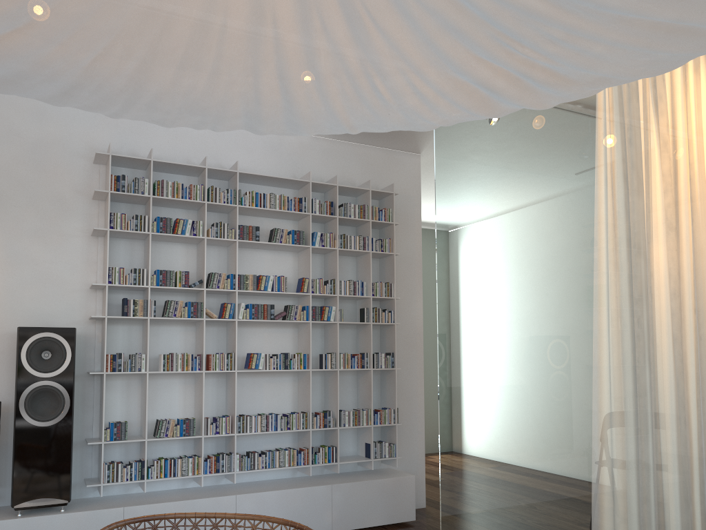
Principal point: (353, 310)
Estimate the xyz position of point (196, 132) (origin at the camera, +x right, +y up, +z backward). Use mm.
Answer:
(-1053, 1199, -4111)

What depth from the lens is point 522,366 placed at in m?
1.81

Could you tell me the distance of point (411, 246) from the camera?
482 cm

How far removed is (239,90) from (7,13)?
234 mm

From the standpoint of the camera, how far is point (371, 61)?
2.02 ft

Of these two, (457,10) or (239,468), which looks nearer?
(457,10)

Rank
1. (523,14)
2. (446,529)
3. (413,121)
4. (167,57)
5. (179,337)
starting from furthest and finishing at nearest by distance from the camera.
1. (179,337)
2. (446,529)
3. (413,121)
4. (167,57)
5. (523,14)

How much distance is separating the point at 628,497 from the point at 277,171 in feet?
11.3

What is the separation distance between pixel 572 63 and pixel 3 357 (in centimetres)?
368

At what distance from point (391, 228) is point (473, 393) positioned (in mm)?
2667

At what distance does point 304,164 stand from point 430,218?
3.00m

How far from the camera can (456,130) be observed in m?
2.14

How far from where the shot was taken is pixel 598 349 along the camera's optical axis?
1.56 meters

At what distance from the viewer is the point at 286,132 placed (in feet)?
3.07

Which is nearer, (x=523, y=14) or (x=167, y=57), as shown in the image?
(x=523, y=14)

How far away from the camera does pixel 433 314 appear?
298 inches

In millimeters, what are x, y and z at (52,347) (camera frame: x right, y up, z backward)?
(-1648, -201, -3347)

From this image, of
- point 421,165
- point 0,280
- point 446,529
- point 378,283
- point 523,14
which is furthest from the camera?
point 421,165

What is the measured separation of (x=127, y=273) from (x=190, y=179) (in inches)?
29.8

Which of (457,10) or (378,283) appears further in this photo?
(378,283)

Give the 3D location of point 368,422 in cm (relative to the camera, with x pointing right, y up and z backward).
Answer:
(11, -79, -431)

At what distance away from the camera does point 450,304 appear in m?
2.14

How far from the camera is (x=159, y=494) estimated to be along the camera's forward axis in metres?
3.73
